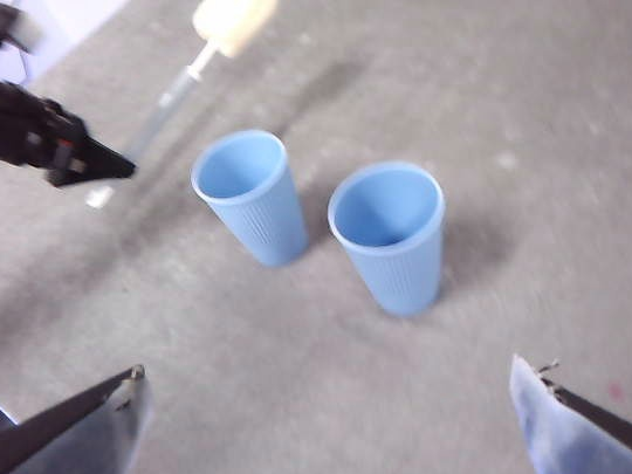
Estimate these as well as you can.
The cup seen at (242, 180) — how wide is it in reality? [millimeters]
72 millimeters

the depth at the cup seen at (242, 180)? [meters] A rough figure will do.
0.48 meters

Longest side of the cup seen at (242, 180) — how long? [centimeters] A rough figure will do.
12 centimeters

